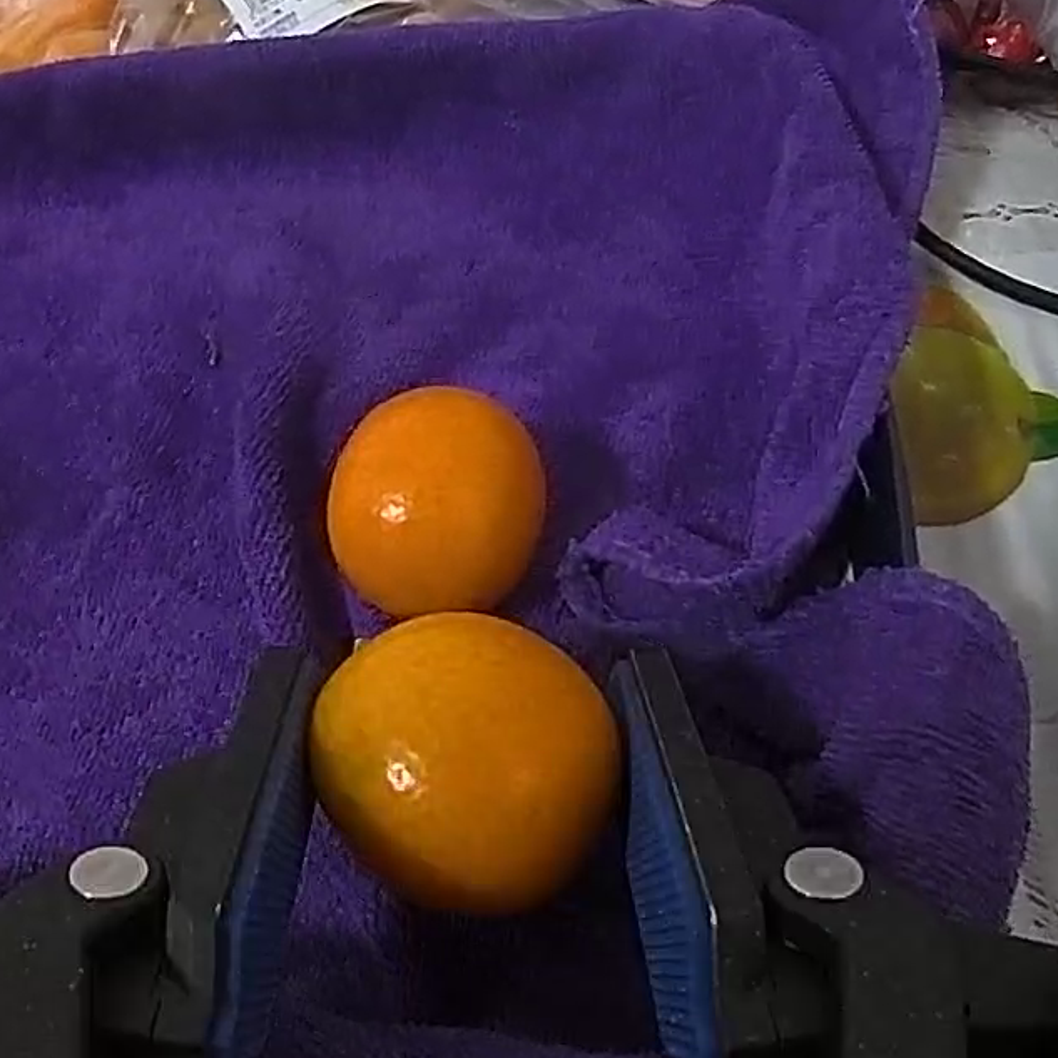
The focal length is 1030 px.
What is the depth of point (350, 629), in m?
0.154
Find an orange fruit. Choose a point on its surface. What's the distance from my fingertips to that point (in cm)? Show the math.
Where the fingertips would meet: at (473, 700), depth ≈ 12.9 cm
Orange fruit: at (467, 754), depth ≈ 9.9 cm
Ahead = object depth - fingertip depth = 9.9 - 12.9 = -3.0 cm
Right of the fingertips ≈ -0.1 cm
Down from the fingertips ≈ -0.3 cm
Distance = √(ahead² + right² + down²) = √((-3.0)² + (-0.1)² + (-0.3)²) = 3.0 cm
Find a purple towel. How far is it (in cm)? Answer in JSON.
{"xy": [49, 346], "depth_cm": 21.5}
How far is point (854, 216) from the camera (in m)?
0.159
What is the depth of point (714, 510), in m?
0.154
